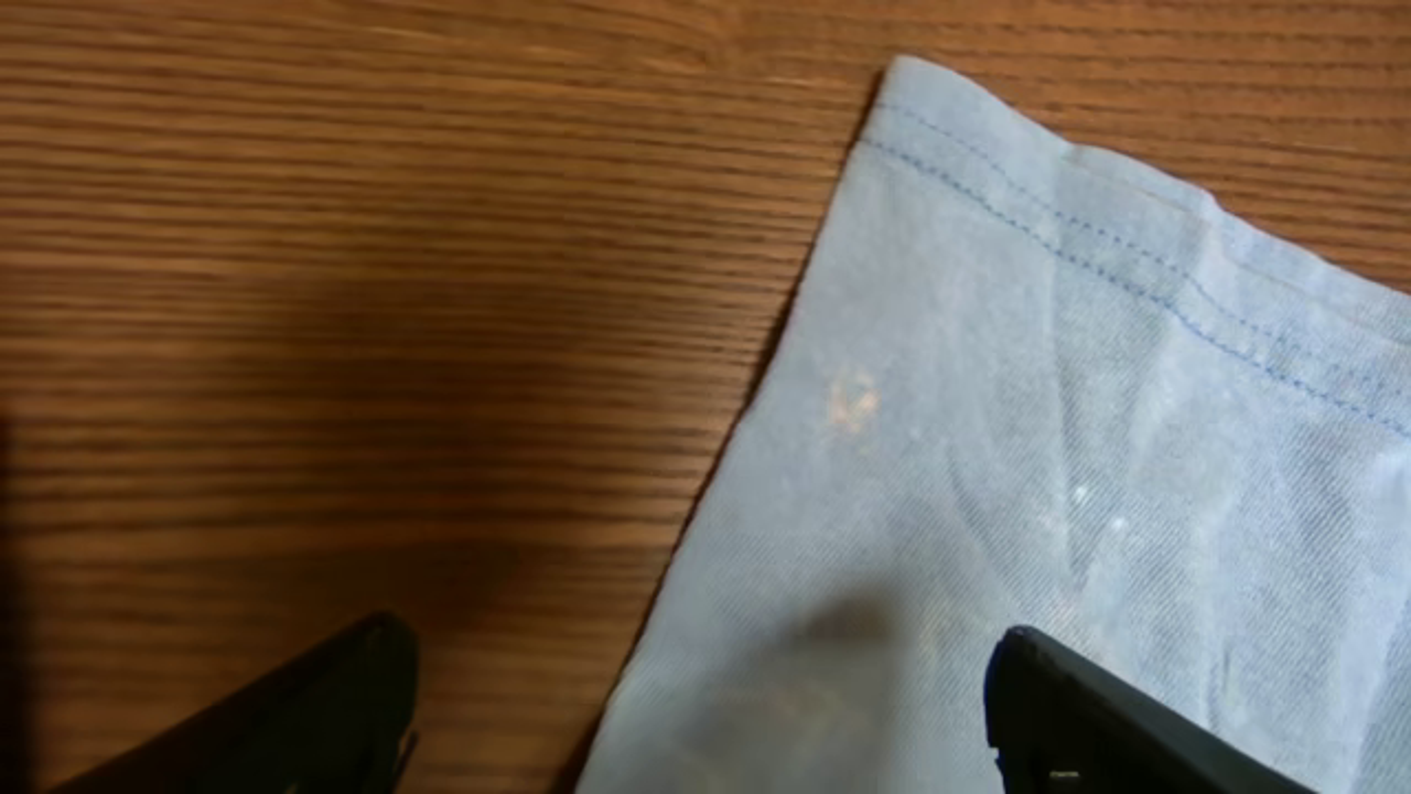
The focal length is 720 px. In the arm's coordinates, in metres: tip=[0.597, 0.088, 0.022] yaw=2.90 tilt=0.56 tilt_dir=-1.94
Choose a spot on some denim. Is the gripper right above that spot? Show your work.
Denim: at (1070, 440)
Where the gripper would land: (689, 614)
Offset right in the picture ≈ 0.069 m
Offset up in the picture ≈ 0.030 m
Picture right, in the arm's axes = (cos(yaw), sin(yaw)) = (cos(2.90), sin(2.90)) = (-0.971, 0.239)
Picture up, in the arm's axes = (-sin(yaw), cos(yaw)) = (-0.239, -0.971)
Move = offset right × picture right + offset up × picture up = 0.069 × (-0.971, 0.239) + 0.030 × (-0.239, -0.971) = (-0.074, -0.013) m
New position = tip + move = (0.597, 0.088) + (-0.074, -0.013) = (0.523, 0.075) m
Length of the move = √((-0.074)² + (-0.013)²) = 0.075 m
Lined up (within 0.02 m)? 0.075 ≥ 0.02, so no
